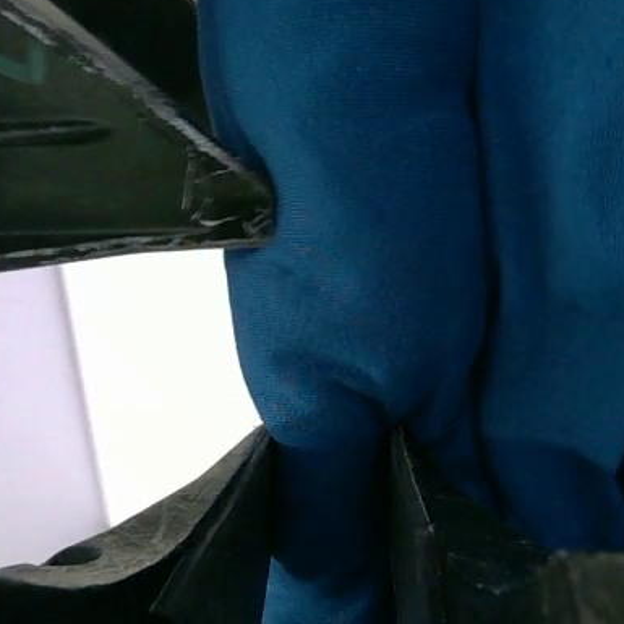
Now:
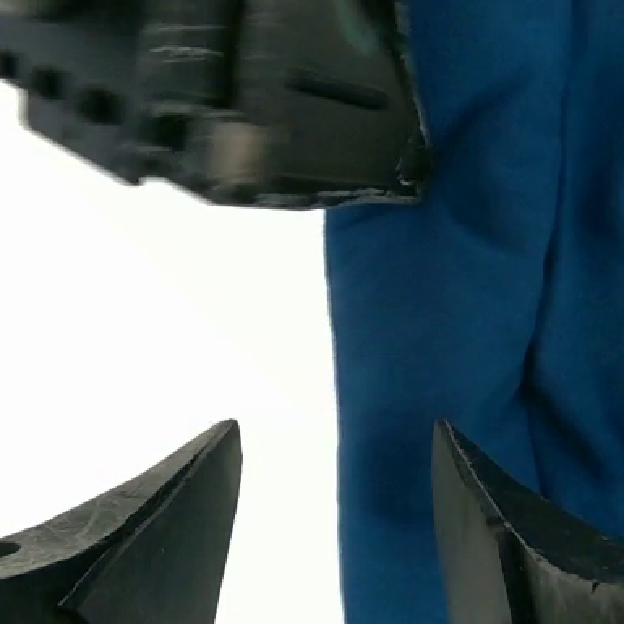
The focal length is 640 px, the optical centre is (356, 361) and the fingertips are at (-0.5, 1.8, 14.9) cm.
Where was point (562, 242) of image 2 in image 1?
[502, 248]
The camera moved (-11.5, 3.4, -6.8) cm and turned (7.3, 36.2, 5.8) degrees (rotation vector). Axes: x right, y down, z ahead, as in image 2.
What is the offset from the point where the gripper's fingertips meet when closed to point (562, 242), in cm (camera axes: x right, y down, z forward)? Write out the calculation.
In image 1: (502, 248)
Lens distortion: small
With the camera's turn undone = (502, 248) rotated by (-7.3, -36.2, -5.8) degrees = (72, 336)
Shift in x = 72 − 562 = -490 px
Pixels from centre = 72 − 356 = -284 px
Depth = (focal length × move right − pixels from centre × move ahead) ÷ shift = (640 × (-11.5) − (-284) × (-6.8)) ÷ (-490) = (-7360 − 1931.2) ÷ (-490) = -9291.2 ÷ (-490) = 19.0 cm
Right of the camera = (x − centre x) × depth ÷ focal length = (562 − 356) × 19.0 ÷ 640 = 6.1 cm
Down from the camera = (y − centre y) × depth ÷ focal length = (242 − 361) × 19.0 ÷ 640 = -3.5 cm
From the fingertips = (right, down, depth) − fingertips = (6.1, -3.5, 19.0) − (-0.5, 1.8, 14.9) = (6.6, -5.3, 4.1) cm
Is that point where the fingertips would close? no
